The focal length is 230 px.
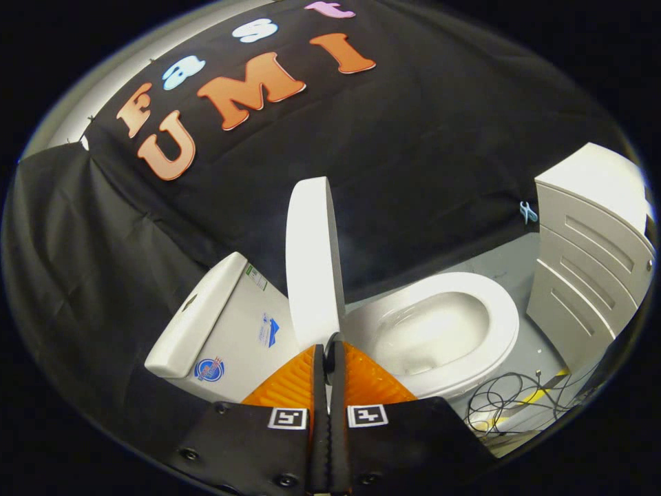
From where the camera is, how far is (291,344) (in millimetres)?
479

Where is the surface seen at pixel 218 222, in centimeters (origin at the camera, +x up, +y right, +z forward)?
(15.3, -57.2, 105.2)

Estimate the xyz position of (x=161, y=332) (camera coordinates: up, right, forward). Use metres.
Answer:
(-0.444, -0.797, 0.767)

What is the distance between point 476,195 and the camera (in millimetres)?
926

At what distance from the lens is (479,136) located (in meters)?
0.738

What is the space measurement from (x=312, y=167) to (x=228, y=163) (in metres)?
0.376

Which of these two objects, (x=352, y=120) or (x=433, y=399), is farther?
(x=352, y=120)

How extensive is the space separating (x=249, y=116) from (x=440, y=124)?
0.796m

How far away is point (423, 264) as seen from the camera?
1214 mm

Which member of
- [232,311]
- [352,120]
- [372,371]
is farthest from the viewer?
[352,120]

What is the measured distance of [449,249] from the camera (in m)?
1.144

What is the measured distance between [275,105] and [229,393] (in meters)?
1.032

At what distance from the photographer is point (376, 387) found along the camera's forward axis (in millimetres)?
86

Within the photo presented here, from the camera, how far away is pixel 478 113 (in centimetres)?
66.5

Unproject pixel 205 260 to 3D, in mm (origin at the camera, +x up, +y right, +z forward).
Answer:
(-75, -692, 1116)

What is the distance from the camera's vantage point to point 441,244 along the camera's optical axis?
112.3 cm

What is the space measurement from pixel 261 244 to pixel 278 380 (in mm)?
1100

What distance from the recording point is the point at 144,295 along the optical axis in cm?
77.9

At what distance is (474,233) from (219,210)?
1.346 meters

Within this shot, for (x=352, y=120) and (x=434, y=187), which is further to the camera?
(x=434, y=187)

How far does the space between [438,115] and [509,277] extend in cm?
92.5

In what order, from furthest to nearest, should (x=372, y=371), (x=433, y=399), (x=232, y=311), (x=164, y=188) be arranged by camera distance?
(x=164, y=188), (x=232, y=311), (x=372, y=371), (x=433, y=399)
